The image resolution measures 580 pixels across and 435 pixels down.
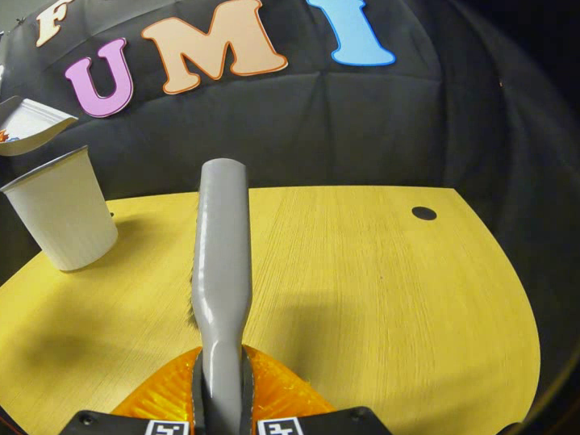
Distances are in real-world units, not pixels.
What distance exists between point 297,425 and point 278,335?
0.186 metres

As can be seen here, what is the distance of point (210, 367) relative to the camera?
8.8 cm

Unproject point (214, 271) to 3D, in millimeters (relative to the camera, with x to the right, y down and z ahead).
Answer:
(-34, 28, 115)

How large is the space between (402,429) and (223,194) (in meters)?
0.235

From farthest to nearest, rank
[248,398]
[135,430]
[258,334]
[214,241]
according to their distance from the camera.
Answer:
[258,334], [214,241], [248,398], [135,430]

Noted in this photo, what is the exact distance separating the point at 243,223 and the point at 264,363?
7.9 cm

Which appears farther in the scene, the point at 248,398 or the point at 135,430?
the point at 248,398

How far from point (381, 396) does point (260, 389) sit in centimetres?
15.0

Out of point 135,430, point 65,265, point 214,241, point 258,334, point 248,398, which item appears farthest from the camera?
point 65,265

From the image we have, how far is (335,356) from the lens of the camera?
207mm

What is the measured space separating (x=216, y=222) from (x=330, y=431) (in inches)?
4.54

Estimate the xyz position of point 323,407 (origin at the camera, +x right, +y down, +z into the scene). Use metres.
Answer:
(0.018, 0.074, 0.072)

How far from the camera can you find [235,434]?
68mm

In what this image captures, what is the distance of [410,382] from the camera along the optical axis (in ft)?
0.564

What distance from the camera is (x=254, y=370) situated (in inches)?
3.76

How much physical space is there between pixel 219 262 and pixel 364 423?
98 mm

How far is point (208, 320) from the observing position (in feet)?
0.330

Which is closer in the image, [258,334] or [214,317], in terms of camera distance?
[214,317]

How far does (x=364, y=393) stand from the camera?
6.59 inches

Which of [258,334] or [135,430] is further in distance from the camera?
[258,334]

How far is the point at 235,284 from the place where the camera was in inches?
4.50

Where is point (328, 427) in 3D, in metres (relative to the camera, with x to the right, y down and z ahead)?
(0.017, 0.065, 0.054)

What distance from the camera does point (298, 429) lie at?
0.052 m
